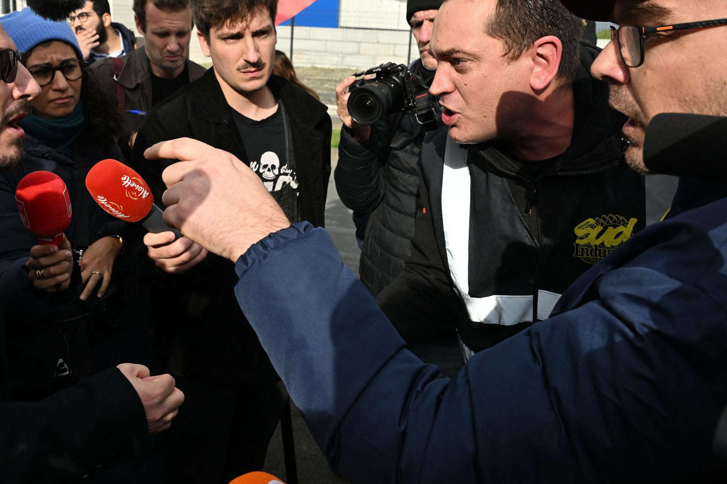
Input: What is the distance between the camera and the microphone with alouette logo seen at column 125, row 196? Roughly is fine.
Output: ~96 cm
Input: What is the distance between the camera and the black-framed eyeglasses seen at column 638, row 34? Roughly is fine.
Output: ~64 cm
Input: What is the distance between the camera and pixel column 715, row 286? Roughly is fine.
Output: ~46 cm
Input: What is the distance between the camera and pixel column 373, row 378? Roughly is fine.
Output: ~52 cm
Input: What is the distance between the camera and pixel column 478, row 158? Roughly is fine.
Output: ~99 cm
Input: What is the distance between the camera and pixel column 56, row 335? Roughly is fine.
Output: ~99 cm
